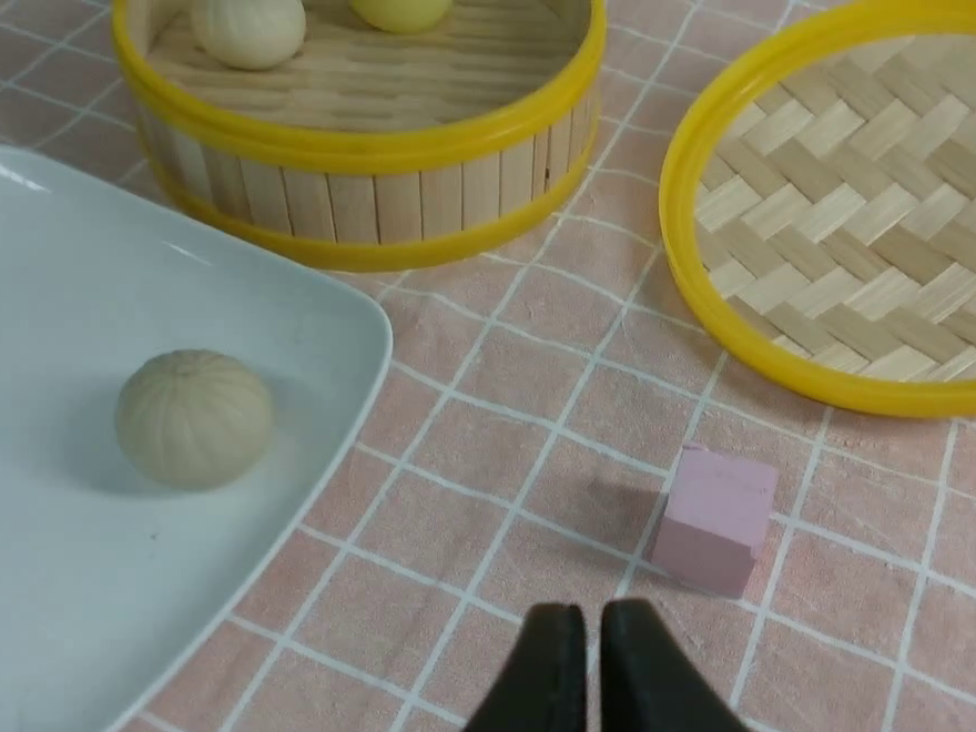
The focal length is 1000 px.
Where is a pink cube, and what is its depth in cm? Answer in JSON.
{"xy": [710, 536], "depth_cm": 33.6}
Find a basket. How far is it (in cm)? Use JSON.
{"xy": [379, 156], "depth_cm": 40.7}
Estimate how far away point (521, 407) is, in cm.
40.7
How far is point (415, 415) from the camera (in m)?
0.403
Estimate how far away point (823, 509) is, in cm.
38.2
